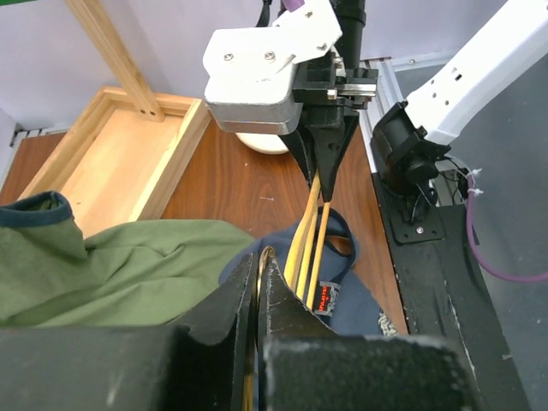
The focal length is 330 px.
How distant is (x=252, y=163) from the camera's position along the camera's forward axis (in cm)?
59.7

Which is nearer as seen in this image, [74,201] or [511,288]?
[511,288]

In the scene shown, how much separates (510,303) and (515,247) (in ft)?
0.268

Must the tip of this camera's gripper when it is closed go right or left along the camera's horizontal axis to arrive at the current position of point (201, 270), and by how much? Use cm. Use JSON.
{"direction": "left", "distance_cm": 10.1}

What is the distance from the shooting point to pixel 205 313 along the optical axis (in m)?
0.084

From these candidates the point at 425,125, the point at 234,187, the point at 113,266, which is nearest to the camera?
the point at 425,125

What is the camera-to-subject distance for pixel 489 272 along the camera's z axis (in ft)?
1.448

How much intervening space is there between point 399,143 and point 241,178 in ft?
0.915

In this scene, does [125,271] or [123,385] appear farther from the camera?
[125,271]

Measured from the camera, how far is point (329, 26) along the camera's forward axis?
150 mm

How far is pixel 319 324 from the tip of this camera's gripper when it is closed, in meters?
0.075

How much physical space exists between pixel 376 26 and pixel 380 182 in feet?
0.995

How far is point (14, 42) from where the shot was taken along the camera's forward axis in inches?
23.50

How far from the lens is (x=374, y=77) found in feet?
0.632

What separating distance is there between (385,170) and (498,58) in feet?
0.760

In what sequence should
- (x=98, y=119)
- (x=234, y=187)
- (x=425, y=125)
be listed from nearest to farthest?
(x=425, y=125) < (x=234, y=187) < (x=98, y=119)

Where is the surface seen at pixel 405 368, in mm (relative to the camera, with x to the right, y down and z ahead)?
(12, 15, 31)

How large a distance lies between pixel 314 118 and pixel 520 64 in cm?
25.7

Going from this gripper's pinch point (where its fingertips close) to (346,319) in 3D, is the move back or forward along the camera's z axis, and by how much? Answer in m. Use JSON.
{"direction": "forward", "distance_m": 0.244}

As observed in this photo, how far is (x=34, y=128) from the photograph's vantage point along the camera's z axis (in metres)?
0.775

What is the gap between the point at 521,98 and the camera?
0.575 m

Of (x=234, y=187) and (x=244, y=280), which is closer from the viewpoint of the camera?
(x=244, y=280)

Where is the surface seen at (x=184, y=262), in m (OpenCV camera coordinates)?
(-0.135, 0.077, 0.475)

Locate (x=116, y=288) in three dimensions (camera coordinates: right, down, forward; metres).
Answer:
(-0.220, 0.108, 0.448)

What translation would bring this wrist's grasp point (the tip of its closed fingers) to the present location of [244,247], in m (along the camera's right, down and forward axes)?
(-0.041, 0.031, 0.321)

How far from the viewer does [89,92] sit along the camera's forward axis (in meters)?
0.701

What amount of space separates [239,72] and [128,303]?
398 mm
